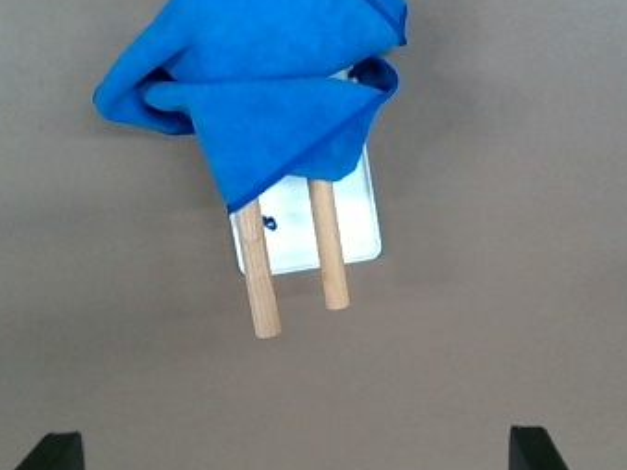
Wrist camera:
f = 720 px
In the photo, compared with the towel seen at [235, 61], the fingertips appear lower.
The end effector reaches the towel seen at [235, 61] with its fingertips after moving 5 centimeters left, 10 centimeters up and 22 centimeters forward.
